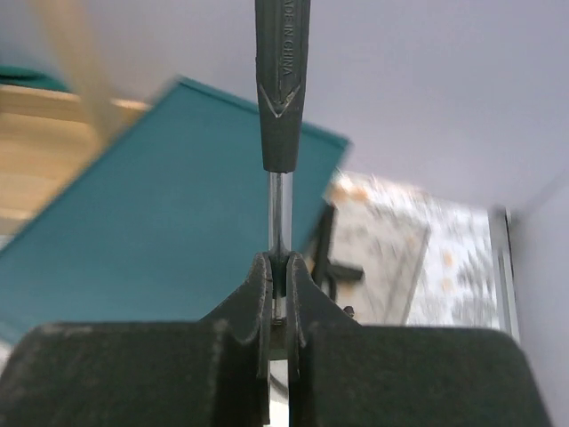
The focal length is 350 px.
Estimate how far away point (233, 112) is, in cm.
40.9
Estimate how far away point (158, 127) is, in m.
0.385
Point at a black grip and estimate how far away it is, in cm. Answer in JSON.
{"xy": [281, 18], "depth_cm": 8.6}
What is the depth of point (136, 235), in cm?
31.2
